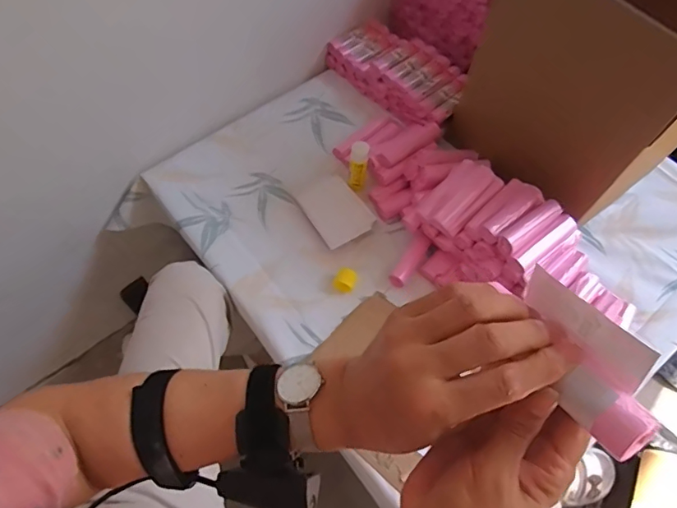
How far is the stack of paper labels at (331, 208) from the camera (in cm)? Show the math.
Opposite edges: (316, 181), (356, 237)
Actual span ≈ 11.4 cm
Apparent span = √((356 − 316)² + (237 − 181)²) = 69 px
Focal length ≈ 490 px
Depth = focal length × actual span ÷ apparent span = 490 × 11.4 ÷ 69 = 81.0 cm
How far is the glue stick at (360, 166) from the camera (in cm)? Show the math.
Opposite edges: (361, 141), (355, 191)
Actual span ≈ 8.4 cm
Apparent span = √((361 − 355)² + (191 − 141)²) = 50 px
Depth = focal length × actual span ÷ apparent span = 490 × 8.4 ÷ 50 = 82.3 cm
